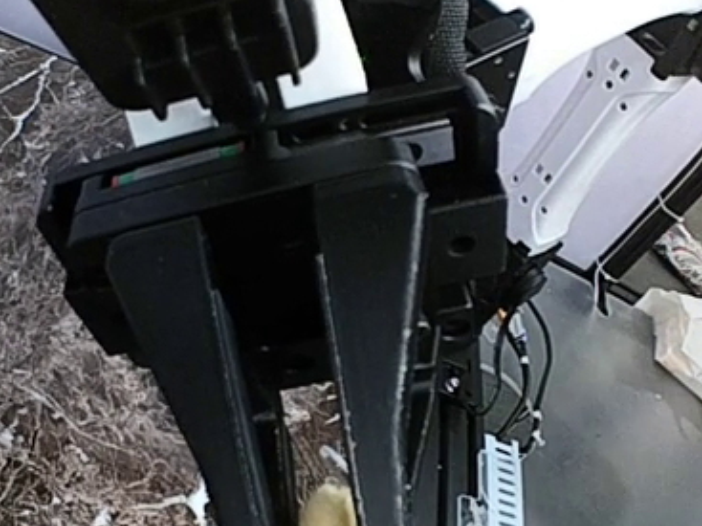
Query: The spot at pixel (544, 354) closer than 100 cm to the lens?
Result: yes
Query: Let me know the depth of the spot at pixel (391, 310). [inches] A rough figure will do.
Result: roughly 4 in
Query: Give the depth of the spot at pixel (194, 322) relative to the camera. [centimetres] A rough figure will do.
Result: roughly 11 cm
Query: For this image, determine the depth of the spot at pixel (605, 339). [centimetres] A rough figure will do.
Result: roughly 77 cm
